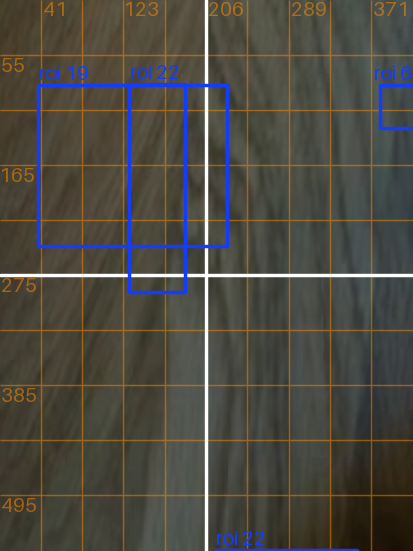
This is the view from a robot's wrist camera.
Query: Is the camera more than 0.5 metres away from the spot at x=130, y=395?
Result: no
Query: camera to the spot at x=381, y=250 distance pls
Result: 0.22 metres
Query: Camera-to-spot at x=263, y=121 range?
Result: 0.22 metres
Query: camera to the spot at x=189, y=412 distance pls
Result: 0.21 metres
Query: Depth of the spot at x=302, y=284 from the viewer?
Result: 0.22 metres
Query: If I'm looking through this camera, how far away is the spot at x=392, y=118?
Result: 0.22 metres
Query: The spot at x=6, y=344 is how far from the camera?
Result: 0.21 metres
